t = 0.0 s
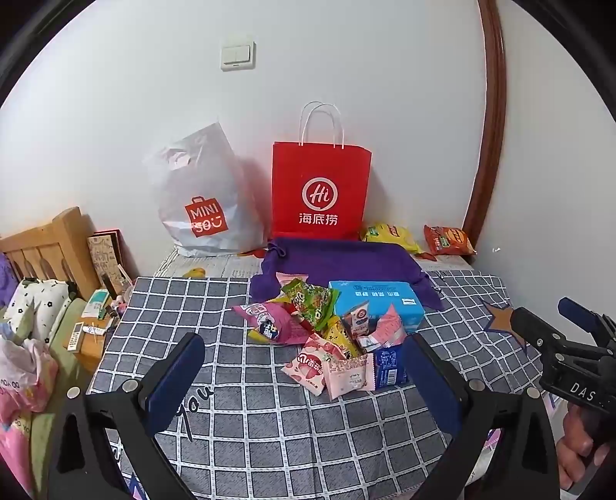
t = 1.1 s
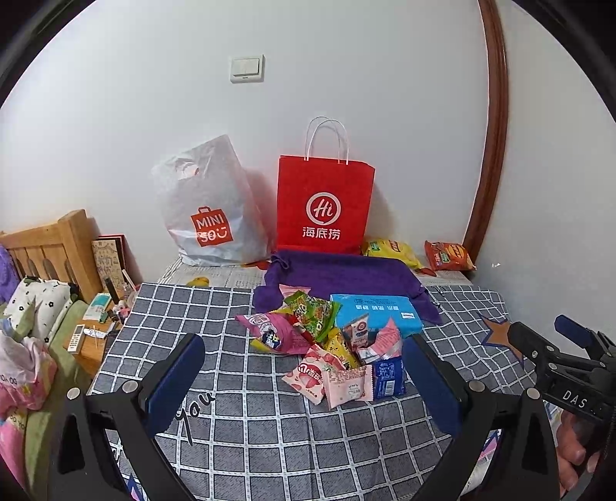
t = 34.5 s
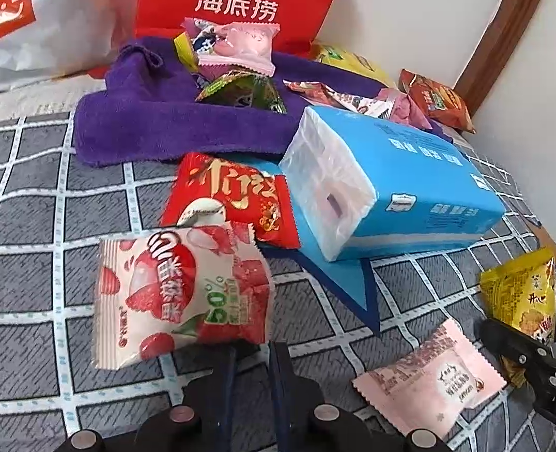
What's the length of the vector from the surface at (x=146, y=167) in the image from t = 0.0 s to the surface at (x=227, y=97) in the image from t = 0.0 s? ~27.1 cm
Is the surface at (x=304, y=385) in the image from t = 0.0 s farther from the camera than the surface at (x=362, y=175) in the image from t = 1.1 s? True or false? False
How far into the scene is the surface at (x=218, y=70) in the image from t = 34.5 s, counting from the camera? ~21.3 cm
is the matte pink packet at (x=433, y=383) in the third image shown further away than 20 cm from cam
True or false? False
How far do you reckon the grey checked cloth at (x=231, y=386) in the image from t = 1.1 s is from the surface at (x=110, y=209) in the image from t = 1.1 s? ~75.9 cm
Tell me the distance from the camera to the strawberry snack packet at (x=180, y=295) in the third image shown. ~10.0 cm
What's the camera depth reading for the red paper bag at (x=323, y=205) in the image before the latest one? ~56.1 cm
